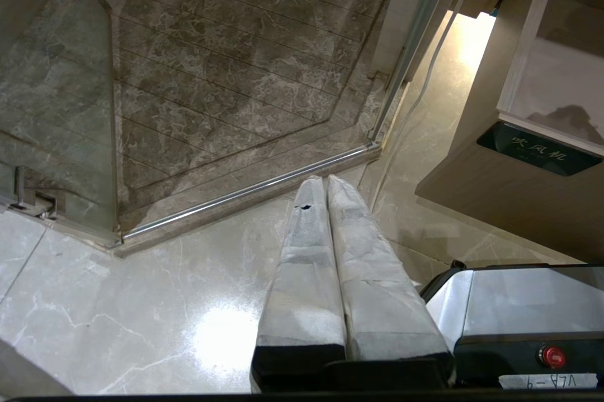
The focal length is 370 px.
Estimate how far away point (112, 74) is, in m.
0.776
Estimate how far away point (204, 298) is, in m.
0.693
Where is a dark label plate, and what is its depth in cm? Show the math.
Location: (538, 151)
Endpoints: (485, 131), (587, 168)
Size in pixels = √((587 - 485)² + (168 - 131)²) = 109 px
True size ≈ 9.4 cm
Distance = focal length × true size / size in pixels = 370 × 9.4 / 109 = 31.9 cm
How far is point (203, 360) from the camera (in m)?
0.661
